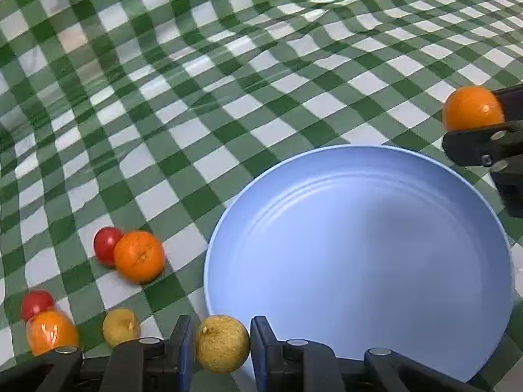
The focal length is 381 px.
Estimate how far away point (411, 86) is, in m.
0.345
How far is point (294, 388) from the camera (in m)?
0.096
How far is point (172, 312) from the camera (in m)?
0.263
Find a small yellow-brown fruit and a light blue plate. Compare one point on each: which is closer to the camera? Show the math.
Small yellow-brown fruit: at (222, 343), depth ≈ 14.1 cm
Light blue plate: at (357, 249), depth ≈ 24.9 cm
Depths: 14.1 < 24.9
Answer: small yellow-brown fruit
